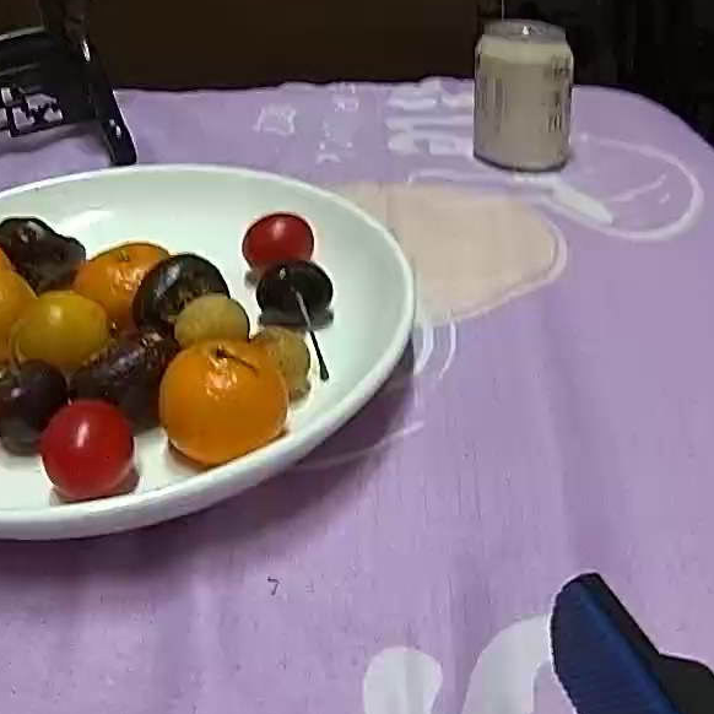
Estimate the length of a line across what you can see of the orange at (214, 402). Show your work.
True size ≈ 4.0 cm
Edges: (158, 417), (284, 385)
Apparent size = √((284 − 158)² + (417 − 385)²) = 130 px
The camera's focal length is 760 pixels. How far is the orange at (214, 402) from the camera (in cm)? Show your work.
Distance = focal length × true size / apparent size = 760 × 4.0 / 130 = 23.4 cm
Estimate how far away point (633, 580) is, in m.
0.192
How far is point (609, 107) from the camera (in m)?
0.537
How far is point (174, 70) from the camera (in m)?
1.150
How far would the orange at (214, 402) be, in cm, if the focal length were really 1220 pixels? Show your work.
Distance = focal length × true size / apparent size = 1220 × 4.0 / 130 = 37.5 cm
